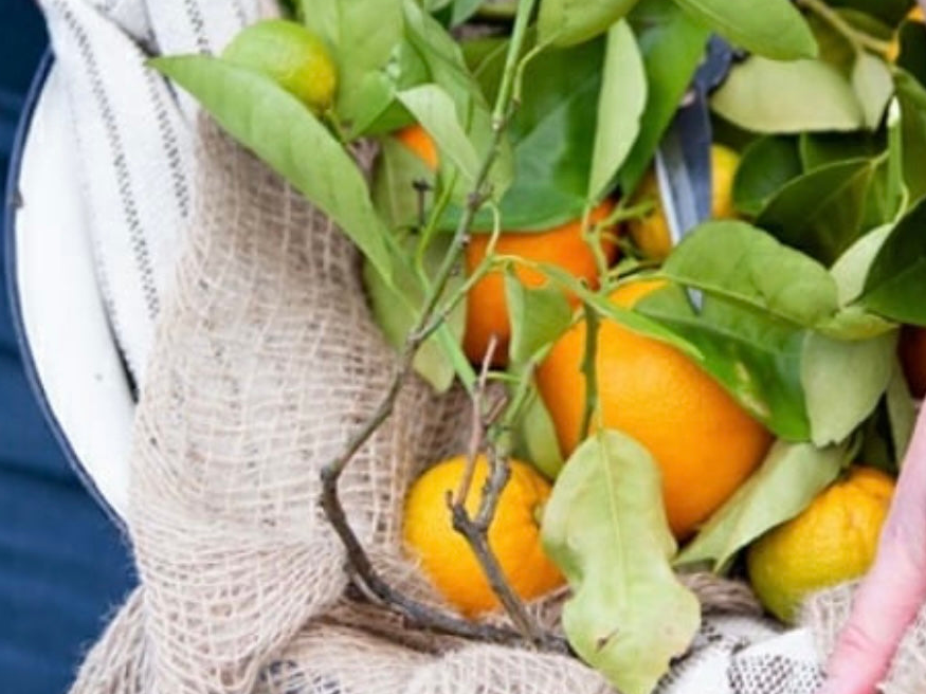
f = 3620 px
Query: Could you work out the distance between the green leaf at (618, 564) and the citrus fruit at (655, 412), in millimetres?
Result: About 50 millimetres, straight-line.
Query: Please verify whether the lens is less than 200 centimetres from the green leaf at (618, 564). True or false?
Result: true
